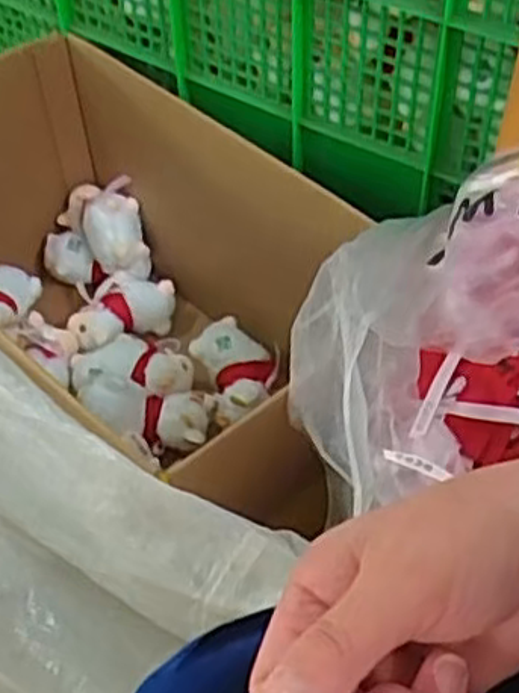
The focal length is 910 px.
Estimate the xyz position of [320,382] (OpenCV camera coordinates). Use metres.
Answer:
(0.043, 0.025, 0.637)

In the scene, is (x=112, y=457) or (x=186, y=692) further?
(x=112, y=457)

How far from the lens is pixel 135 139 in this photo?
1015 millimetres

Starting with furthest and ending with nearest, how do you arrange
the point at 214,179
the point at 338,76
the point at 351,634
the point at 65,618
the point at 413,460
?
the point at 214,179 > the point at 338,76 > the point at 65,618 > the point at 413,460 > the point at 351,634

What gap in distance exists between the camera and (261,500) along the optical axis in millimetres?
693

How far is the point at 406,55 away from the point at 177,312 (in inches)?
18.63

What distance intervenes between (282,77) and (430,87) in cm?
15.6

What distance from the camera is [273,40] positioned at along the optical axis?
33.22 inches

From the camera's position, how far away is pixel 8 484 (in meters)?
0.728

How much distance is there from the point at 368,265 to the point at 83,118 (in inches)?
20.73

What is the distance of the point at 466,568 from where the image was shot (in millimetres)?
273

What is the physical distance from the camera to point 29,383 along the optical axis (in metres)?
0.675

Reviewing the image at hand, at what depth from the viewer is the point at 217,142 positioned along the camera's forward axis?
0.897 meters

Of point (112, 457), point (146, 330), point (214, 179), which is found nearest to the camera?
point (112, 457)

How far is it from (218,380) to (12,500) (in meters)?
0.309

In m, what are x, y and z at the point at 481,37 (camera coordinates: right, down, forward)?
(0.173, -0.239, 0.708)

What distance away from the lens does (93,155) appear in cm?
108.4

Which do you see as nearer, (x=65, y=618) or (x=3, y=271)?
(x=65, y=618)

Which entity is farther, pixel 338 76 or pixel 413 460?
pixel 338 76

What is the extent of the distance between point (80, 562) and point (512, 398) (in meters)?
0.354

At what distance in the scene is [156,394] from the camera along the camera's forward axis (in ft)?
3.163

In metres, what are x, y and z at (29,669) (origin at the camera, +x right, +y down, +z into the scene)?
(-0.169, 0.238, 0.676)

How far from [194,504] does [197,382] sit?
445 millimetres
